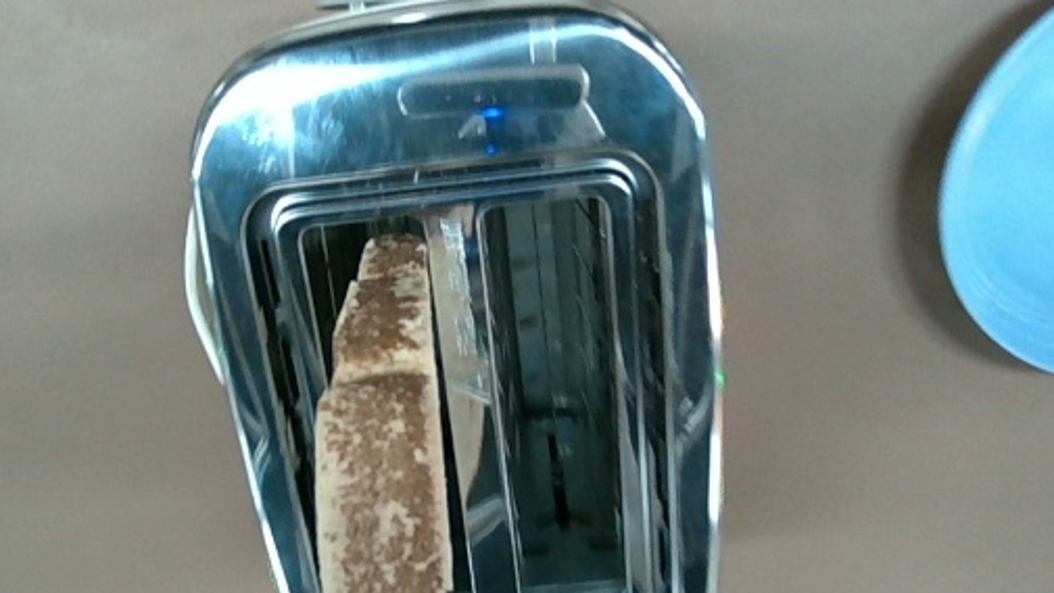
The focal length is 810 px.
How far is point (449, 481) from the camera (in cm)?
25.7
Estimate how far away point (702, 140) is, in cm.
22.2
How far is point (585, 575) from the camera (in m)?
0.280
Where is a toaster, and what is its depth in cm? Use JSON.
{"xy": [458, 366], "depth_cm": 24.2}
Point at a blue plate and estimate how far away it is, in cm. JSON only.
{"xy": [1042, 207], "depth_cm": 39.0}
